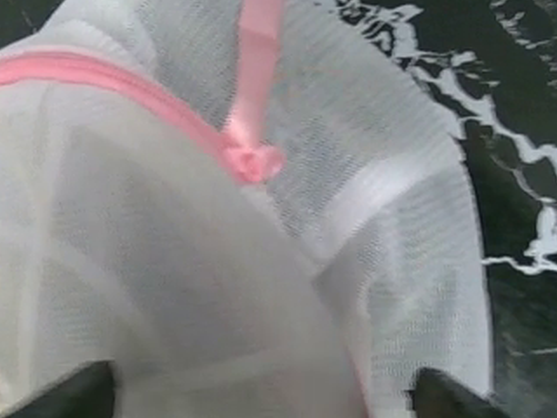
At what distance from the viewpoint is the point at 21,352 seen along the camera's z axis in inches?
6.29

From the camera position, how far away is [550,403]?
0.23 metres

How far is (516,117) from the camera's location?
246mm

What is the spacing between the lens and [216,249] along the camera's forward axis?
153 mm

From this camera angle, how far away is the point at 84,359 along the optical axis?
155 mm

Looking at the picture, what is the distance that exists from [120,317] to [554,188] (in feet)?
0.53

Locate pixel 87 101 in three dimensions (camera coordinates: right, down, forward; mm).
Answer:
(-42, -23, 153)

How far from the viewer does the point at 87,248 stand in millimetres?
154

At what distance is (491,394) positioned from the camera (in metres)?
0.23

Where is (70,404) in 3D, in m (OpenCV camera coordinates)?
(-0.035, 0.033, 0.112)

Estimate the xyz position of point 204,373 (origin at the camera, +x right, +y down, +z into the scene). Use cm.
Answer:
(-1.7, 3.8, 15.4)

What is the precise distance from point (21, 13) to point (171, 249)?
0.15m

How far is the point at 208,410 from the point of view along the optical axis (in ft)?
0.51

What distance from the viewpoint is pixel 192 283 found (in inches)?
6.04

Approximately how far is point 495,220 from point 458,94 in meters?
0.05
